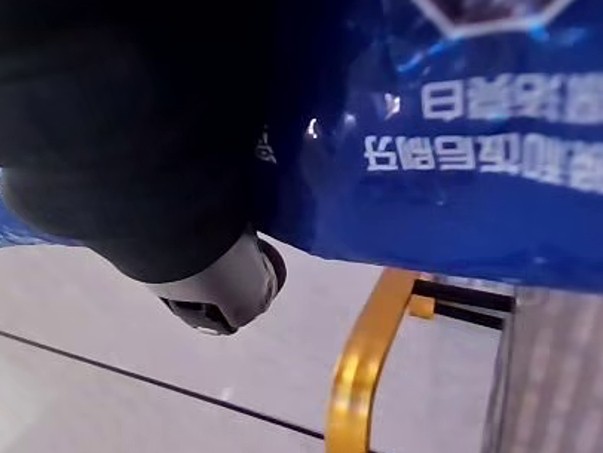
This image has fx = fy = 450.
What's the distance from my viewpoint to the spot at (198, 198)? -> 6.4 cm
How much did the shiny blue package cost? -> The photo doesn't show a price, so I can't tell what it cost.
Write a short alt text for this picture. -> Glossy blue packaging with white writing above a pale tiled floor
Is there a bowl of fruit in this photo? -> No, there isn't.
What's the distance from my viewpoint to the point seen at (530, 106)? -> 6.0 cm
